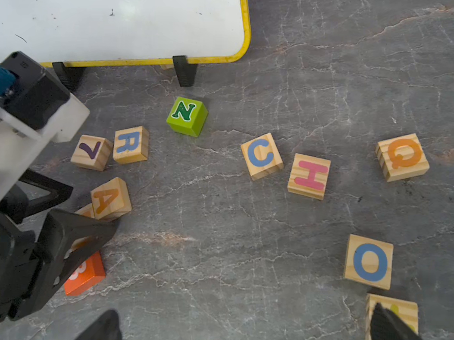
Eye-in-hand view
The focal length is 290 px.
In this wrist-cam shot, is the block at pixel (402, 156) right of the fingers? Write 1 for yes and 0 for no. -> 1
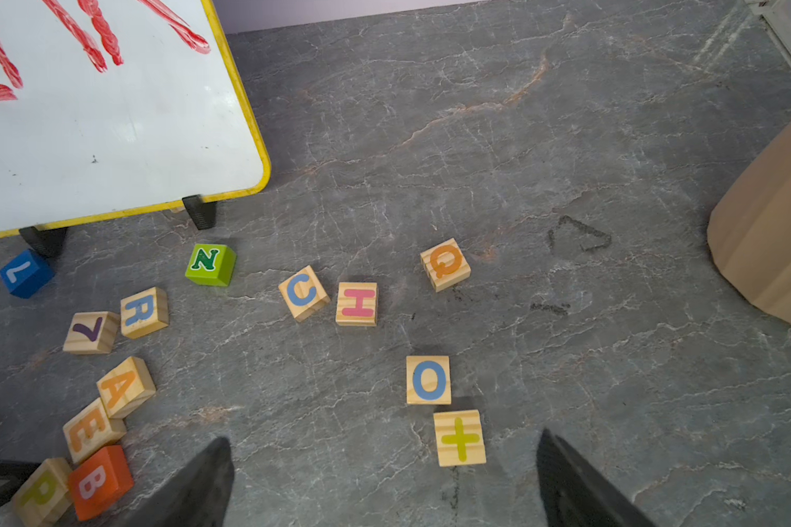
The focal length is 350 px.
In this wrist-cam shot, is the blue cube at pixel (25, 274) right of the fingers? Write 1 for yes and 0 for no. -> 0
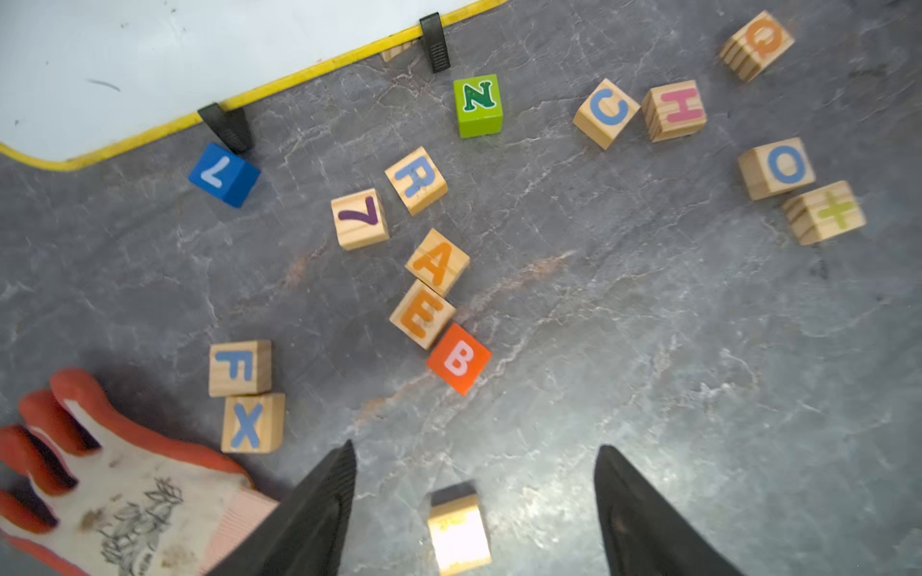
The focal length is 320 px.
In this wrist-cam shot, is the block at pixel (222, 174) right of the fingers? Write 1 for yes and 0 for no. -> 0
